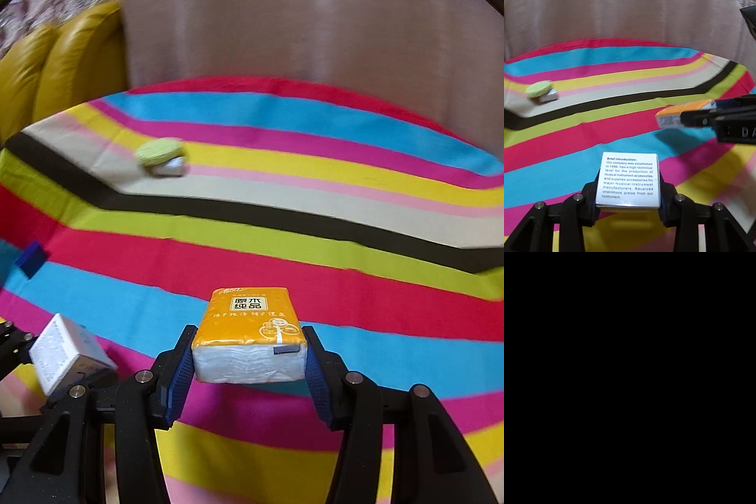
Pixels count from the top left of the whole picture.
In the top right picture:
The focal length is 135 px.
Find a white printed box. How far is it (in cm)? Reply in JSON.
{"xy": [627, 178], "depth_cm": 8.4}
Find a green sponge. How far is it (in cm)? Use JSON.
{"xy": [538, 88], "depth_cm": 27.1}
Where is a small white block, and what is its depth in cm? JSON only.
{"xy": [548, 97], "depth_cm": 29.6}
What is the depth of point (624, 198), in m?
0.076
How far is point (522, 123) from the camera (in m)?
0.239
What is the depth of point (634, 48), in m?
0.423
